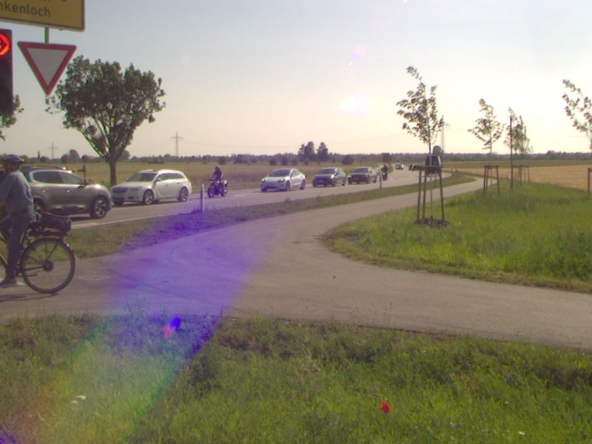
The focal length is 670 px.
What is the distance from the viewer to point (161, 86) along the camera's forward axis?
5074 cm

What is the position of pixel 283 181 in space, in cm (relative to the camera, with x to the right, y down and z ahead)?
(-84, -253, 4313)

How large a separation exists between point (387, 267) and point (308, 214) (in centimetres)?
1232

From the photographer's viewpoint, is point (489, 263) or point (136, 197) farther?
point (136, 197)

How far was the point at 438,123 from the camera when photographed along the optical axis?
21.3m

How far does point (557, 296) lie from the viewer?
33.0 ft

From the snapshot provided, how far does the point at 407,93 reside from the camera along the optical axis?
21526mm

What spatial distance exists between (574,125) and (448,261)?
2733 centimetres

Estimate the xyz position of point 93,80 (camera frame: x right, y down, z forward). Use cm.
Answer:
(-1484, -994, 4734)

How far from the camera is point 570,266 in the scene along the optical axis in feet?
38.1

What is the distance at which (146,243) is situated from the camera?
15.5 metres

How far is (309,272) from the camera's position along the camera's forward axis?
37.6 feet

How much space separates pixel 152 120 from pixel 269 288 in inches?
1595

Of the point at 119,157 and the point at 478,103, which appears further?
the point at 119,157

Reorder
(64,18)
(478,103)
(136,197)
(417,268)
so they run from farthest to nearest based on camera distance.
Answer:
(478,103) > (136,197) > (417,268) > (64,18)

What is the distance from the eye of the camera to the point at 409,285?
1056 centimetres

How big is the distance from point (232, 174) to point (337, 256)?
184 ft

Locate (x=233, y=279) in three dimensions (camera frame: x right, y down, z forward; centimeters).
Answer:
(-100, 87, 1065)

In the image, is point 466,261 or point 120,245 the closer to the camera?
point 466,261

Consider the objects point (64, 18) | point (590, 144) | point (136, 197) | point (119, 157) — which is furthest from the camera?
point (119, 157)

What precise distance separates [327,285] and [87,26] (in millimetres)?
5194

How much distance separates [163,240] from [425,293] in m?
8.07

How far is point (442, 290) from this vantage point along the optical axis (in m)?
10.2
